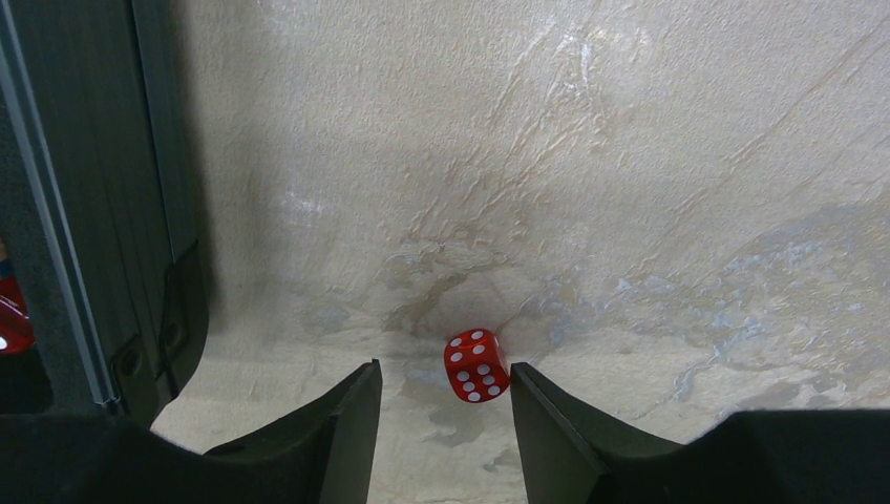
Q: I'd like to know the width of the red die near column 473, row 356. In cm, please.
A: 1.9 cm
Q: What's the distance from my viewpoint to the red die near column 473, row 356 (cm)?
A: 14.8 cm
